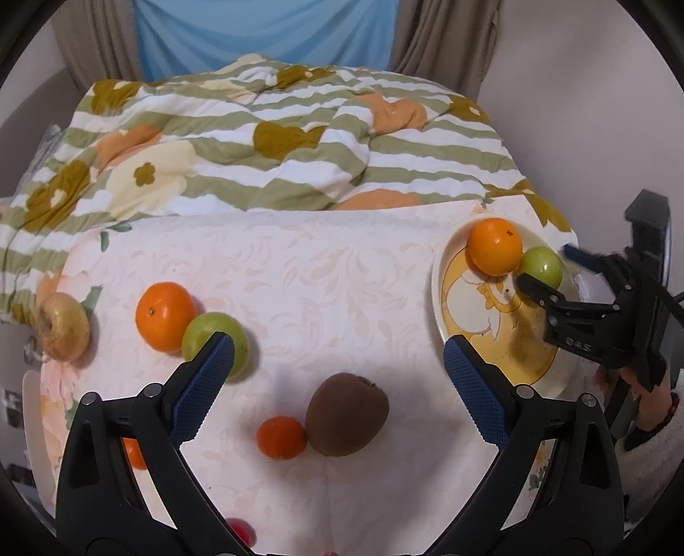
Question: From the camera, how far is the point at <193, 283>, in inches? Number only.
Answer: 8.7

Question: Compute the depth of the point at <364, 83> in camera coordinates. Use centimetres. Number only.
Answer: 77.6

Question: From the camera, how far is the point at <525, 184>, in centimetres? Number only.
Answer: 54.4

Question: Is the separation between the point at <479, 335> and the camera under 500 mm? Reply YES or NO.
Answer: YES

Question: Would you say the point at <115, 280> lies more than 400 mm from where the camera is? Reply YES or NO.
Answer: NO

